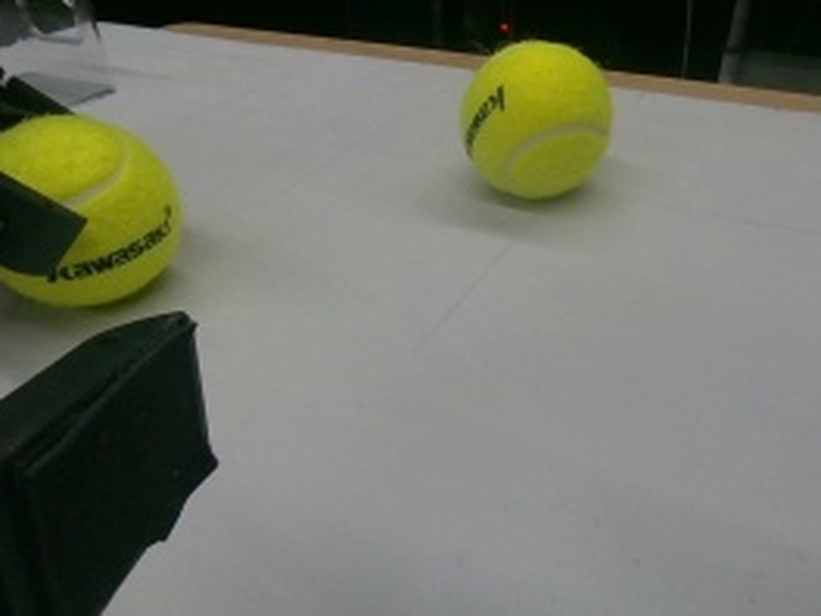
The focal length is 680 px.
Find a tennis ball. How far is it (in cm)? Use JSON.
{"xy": [536, 107], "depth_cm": 26.1}
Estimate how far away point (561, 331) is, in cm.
22.7
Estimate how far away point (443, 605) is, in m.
0.149
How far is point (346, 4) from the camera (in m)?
1.344
